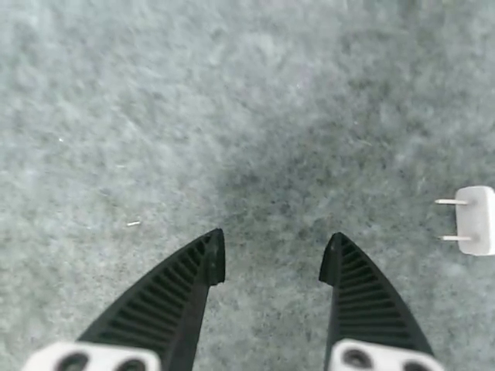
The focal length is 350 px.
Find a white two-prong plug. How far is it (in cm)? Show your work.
Pixel: (473, 220)
Edge pixels: (464, 188), (464, 253)
Size in pixels = 253 - 188 = 65 px
True size ≈ 2.4 cm
Depth = focal length · true size / size in pixels = 350 · 2.4 / 65 = 12.9 cm
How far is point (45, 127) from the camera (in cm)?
13.2
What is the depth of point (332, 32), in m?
0.130
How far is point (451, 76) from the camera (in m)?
0.132
